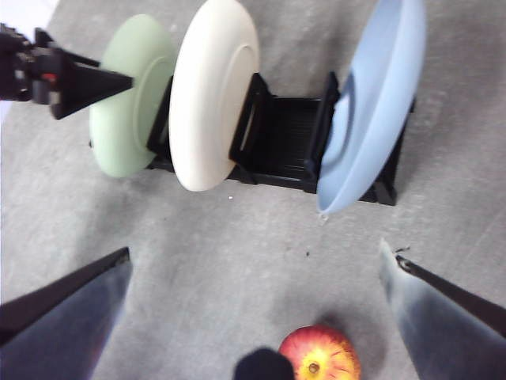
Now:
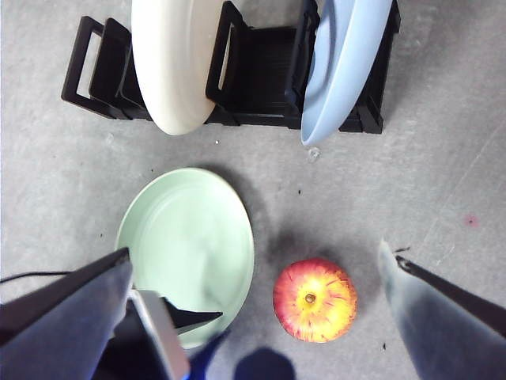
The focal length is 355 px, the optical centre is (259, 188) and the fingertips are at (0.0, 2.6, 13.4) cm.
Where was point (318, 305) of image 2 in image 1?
[321, 375]
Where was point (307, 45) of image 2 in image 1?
[327, 117]
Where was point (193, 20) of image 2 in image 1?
[226, 90]
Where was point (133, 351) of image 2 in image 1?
out of view
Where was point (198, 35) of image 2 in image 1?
[228, 103]
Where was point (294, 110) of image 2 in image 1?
[311, 175]
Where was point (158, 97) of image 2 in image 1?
[184, 154]
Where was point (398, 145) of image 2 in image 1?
[406, 217]
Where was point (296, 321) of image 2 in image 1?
out of view
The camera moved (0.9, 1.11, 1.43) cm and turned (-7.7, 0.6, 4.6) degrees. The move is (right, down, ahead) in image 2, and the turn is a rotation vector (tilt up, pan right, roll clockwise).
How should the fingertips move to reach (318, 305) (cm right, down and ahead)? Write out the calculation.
Same point in image 1: (321, 375)
Lens distortion: small
Corrected for the turn = (321, 375) rotated by (7.7, -0.6, -4.6) degrees = (326, 313)
Parallax in x = 326 - 318 = 8 px, too small to triangulate
Depth by eye ≈ 29.2 cm
Right of the camera = (x - centre x) × depth / focal length = (318 - 259) × 29.2 / 355 = 4.9 cm
Down from the camera = (y - centre y) × depth / focal length = (305 - 188) × 29.2 / 355 = 9.6 cm
From the fingertips = (right, down, depth) - fingertips = (4.9, 9.6, 29.2) - (0.0, 2.6, 13.4) = (4.9, 7.0, 15.8) cm
Would the fingertips close on that exact spot? no
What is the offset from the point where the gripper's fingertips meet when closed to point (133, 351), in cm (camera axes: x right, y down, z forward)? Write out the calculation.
Same point in image 1: out of view, so can't triangulate
Depth by eye ≈ 23.7 cm
Right of the camera = (x - centre x) × depth / focal length = (133 - 259) × 23.7 / 355 = -8.4 cm
Down from the camera = (y - centre y) × depth / focal length = (351 - 188) × 23.7 / 355 = 10.9 cm
From the fingertips = (right, down, depth) - fingertips = (-8.4, 10.9, 23.7) - (0.0, 2.6, 13.4) = (-8.4, 8.3, 10.3) cm
Would the fingertips close on that exact spot? no
